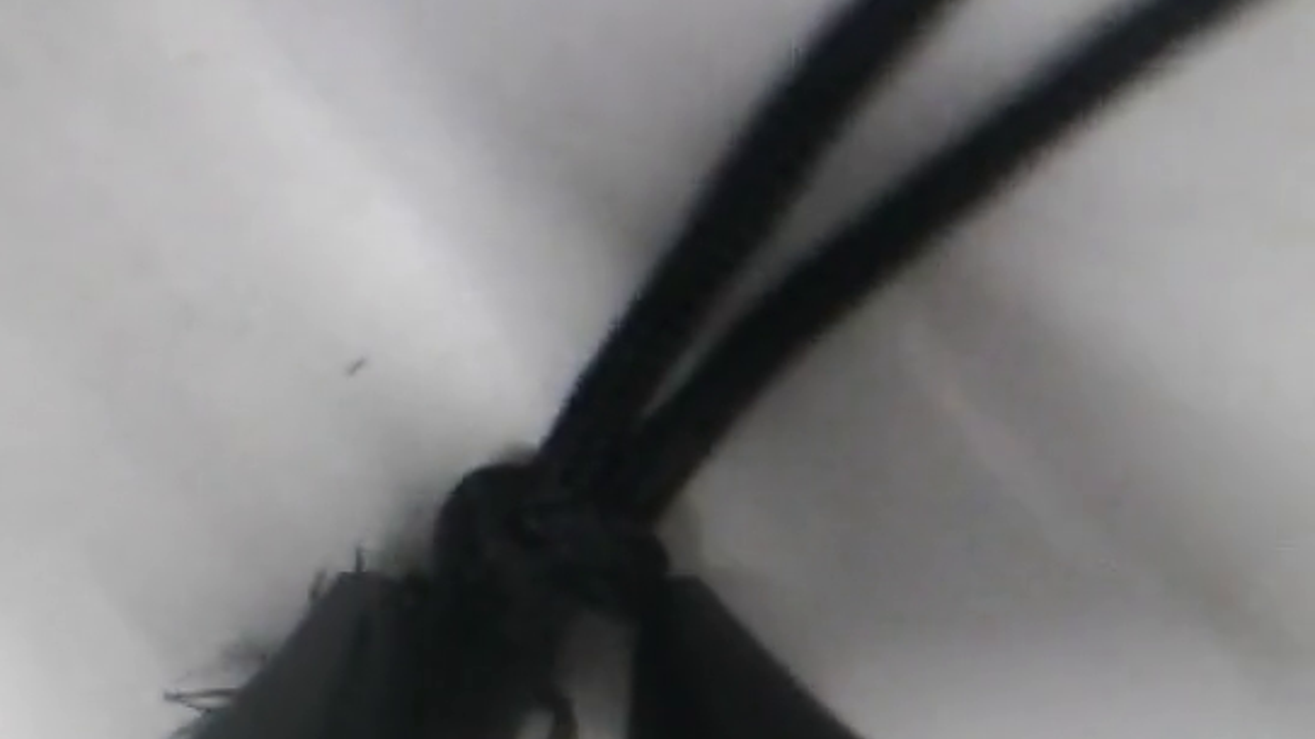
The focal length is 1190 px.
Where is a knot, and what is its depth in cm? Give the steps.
Pixel: (509, 526)
Edges: (442, 511), (667, 557)
Apparent span = sqrt((667 - 442)**2 + (557 - 511)**2) = 230 px
Physical span ~ 2.3 cm
Distance = focal length * physical span / apparent span = 1190 * 2.3 / 230 = 11.9 cm
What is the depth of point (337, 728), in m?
0.084
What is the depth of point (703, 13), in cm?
10.6
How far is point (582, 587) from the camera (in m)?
0.119
